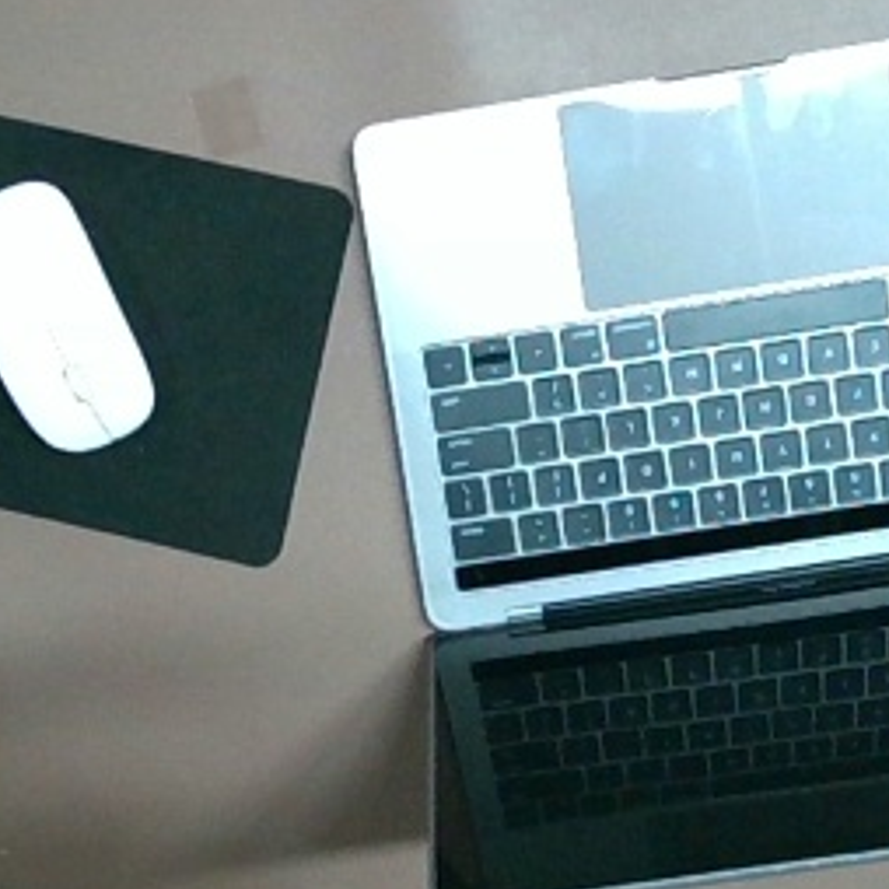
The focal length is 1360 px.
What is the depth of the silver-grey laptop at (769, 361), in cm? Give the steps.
Physical size ≈ 20.6 cm
Edge pixels: (724, 73), (803, 571)
Size in pixels = √((803 - 724)² + (571 - 73)²) = 504 px
Depth = focal length · physical size / size in pixels = 1360 · 20.6 / 504 = 55.6 cm
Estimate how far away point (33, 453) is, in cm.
57.6
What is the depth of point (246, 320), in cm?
56.6
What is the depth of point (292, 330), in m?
0.57
